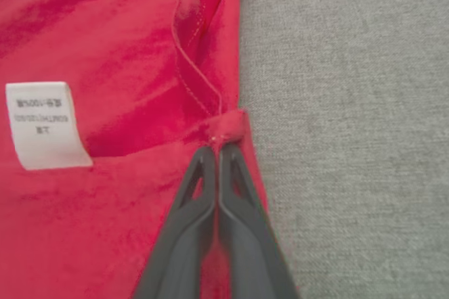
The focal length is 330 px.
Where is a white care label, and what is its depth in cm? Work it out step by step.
Location: (49, 146)
Endpoints: (11, 130), (75, 120)
Size in the image = √((75 - 11)² + (130 - 120)²) = 65 px
Actual size ≈ 2.2 cm
Depth = focal length · actual size / size in the image = 330 · 2.2 / 65 = 11.2 cm
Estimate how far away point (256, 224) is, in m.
0.073
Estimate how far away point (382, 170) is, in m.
0.114
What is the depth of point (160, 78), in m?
0.156
